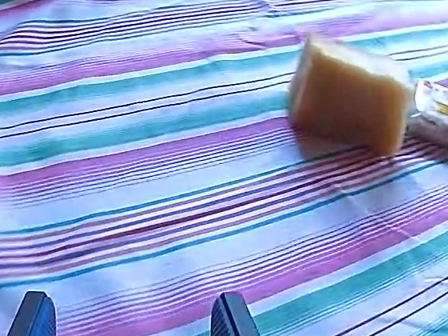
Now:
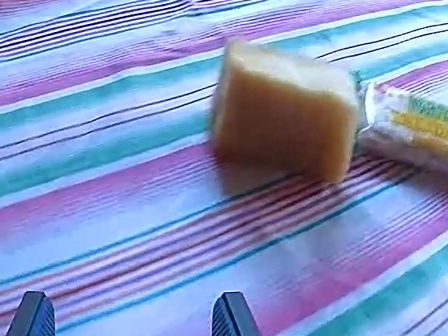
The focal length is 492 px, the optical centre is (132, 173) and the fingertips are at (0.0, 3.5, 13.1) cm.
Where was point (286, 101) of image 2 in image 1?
[356, 85]
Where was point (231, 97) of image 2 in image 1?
[309, 79]
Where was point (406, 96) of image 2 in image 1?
out of view
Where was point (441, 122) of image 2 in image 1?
out of view
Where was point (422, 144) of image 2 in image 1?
out of view
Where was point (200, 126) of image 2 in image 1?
[281, 104]
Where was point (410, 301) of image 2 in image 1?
out of view
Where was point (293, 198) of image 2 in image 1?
[357, 164]
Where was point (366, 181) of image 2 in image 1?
[415, 158]
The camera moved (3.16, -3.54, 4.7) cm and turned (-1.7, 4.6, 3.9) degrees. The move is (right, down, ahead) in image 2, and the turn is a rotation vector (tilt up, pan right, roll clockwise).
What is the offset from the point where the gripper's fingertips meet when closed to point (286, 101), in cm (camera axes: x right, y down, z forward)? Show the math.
Match in image 1: (356, 85)
Lens distortion: too large to triangulate
Estimated depth ≈ 22.7 cm
Right of the camera ≈ 7.4 cm
Down from the camera ≈ -3.4 cm
From the fingertips = (right, down, depth) − fingertips = (7.4, -3.4, 22.7) − (0.0, 3.5, 13.1) = (7.4, -6.9, 9.6) cm
Between the fingers? no
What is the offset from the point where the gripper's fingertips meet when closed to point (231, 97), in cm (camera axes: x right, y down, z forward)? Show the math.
Match in image 1: (309, 79)
Lens distortion: too large to triangulate
Estimated depth ≈ 23.3 cm
Right of the camera ≈ 4.8 cm
Down from the camera ≈ -3.7 cm
From the fingertips = (right, down, depth) − fingertips = (4.8, -3.7, 23.3) − (0.0, 3.5, 13.1) = (4.8, -7.2, 10.2) cm
Between the fingers? no
